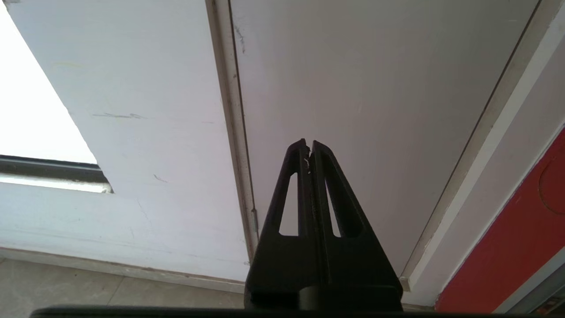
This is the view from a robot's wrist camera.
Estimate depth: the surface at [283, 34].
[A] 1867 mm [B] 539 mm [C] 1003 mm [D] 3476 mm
[B]
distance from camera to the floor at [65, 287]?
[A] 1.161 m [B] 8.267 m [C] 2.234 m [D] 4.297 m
[A]
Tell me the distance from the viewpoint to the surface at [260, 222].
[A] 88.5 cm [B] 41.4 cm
[A]
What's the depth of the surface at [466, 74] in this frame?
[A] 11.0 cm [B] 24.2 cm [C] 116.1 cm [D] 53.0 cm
[D]
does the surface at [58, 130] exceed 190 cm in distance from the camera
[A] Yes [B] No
[B]
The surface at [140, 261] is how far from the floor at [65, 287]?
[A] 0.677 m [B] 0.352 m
[B]
